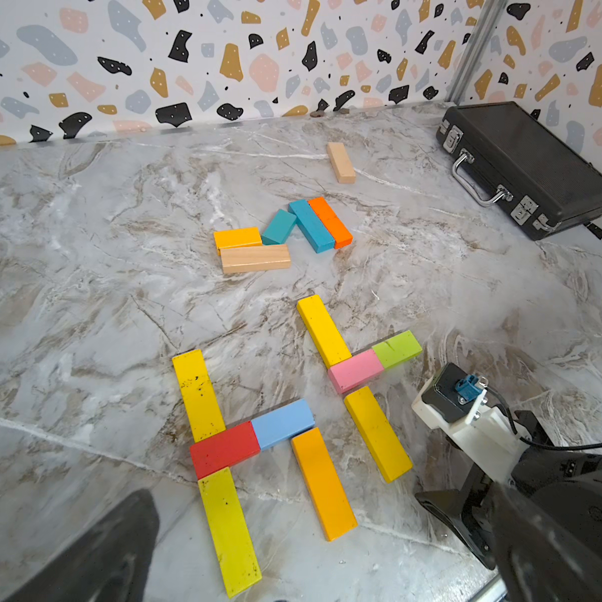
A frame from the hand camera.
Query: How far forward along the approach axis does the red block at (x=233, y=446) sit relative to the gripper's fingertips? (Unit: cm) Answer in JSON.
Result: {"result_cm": 17.1}
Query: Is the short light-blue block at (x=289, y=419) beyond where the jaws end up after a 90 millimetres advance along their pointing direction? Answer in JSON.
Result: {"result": true}
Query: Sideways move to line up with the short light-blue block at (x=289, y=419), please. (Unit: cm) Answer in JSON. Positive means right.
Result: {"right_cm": -3.3}
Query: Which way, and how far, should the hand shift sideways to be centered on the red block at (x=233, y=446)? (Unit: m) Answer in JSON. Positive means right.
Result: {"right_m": -0.084}
